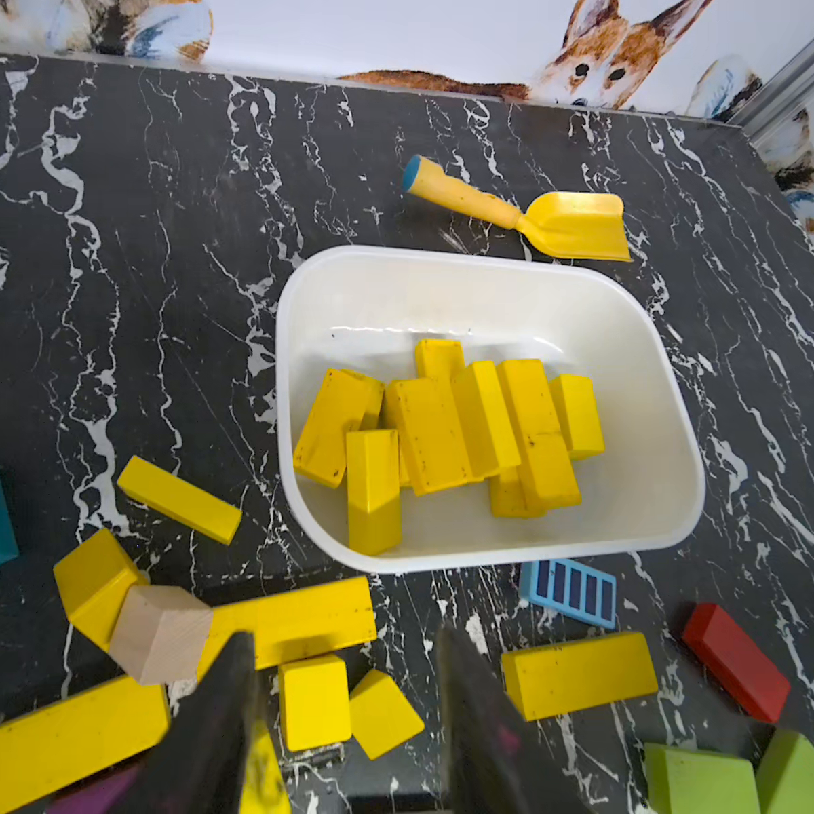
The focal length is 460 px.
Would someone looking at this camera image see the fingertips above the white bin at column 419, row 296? no
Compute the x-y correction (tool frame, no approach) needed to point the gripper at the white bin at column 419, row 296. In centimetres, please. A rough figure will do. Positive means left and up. -4, +1
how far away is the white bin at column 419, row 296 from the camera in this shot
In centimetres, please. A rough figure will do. 29
